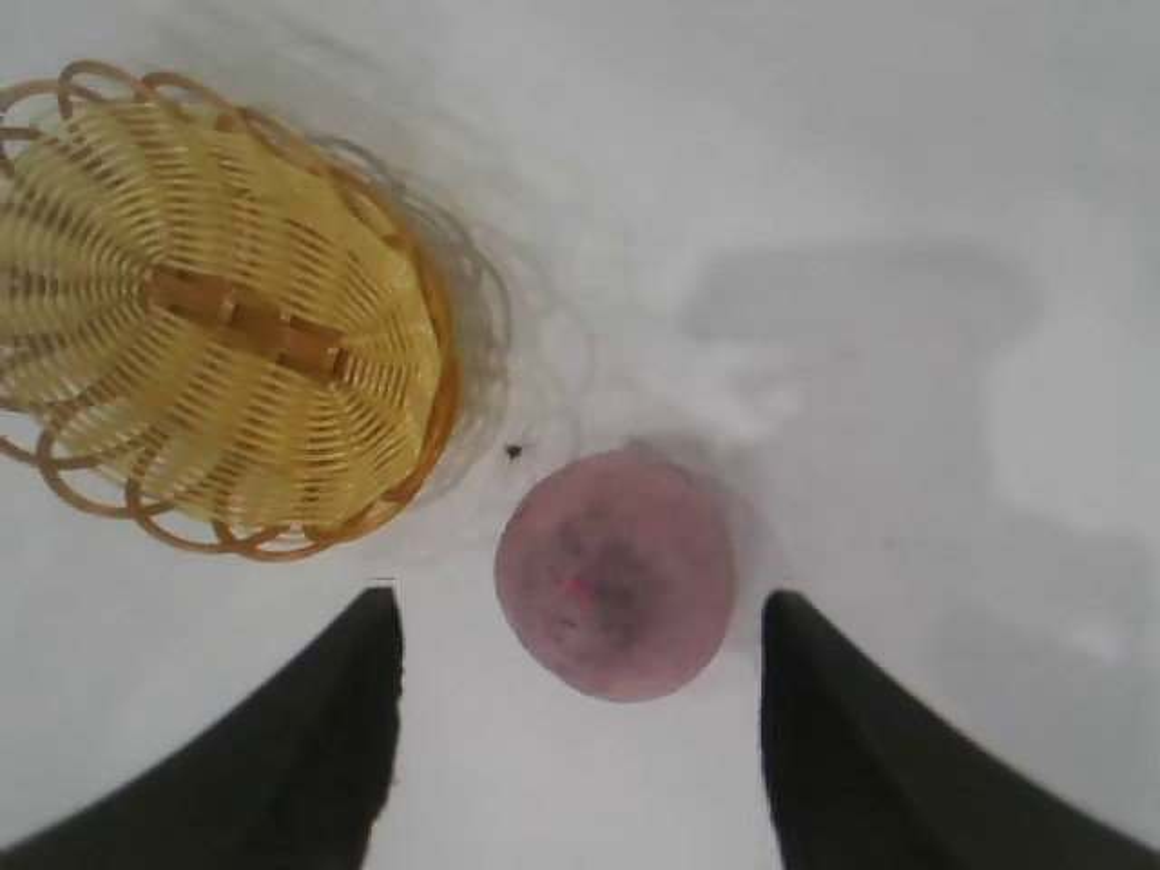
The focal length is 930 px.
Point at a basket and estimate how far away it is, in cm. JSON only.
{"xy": [227, 343], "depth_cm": 28.0}
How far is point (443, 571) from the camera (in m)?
0.274
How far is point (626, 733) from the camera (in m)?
0.261
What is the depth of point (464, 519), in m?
0.271
